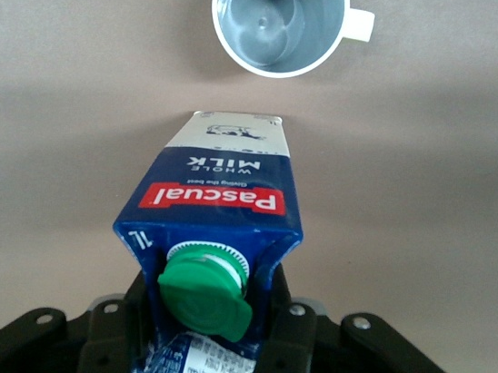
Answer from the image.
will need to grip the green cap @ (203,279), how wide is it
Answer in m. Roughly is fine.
That'd be about 0.03 meters.
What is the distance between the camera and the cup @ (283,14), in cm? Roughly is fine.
It's roughly 30 centimeters from the lens.
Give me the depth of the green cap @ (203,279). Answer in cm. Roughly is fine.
Approximately 12 centimeters.
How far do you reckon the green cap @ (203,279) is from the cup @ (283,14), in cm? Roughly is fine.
My estimate is 24 centimeters.
